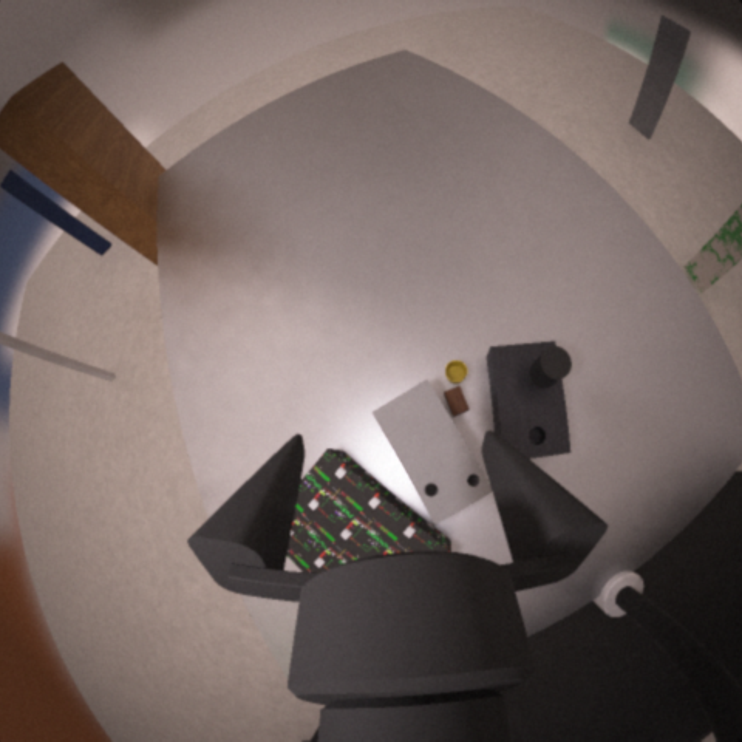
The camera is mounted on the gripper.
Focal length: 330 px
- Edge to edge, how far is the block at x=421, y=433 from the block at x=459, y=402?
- 9 mm
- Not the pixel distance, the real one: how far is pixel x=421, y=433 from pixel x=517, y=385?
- 166 mm
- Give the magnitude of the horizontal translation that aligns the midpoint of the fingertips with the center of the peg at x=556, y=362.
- 219 mm
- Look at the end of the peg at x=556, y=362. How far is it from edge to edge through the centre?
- 48 mm
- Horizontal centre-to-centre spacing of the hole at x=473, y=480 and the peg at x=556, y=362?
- 197 mm
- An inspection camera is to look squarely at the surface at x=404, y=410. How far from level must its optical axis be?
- 90°
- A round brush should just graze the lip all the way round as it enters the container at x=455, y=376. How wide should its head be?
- 35 mm
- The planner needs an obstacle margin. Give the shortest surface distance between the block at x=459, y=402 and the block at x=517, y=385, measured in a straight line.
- 41 mm
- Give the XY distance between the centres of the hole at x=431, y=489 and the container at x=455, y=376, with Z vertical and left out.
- 190 mm
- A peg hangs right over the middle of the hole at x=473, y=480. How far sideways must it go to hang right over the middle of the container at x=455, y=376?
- 174 mm
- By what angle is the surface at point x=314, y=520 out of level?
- 0°
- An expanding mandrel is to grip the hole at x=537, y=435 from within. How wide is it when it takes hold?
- 28 mm
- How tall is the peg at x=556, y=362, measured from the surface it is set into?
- 63 mm
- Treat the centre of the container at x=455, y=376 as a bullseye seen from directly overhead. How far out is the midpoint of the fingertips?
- 136 mm
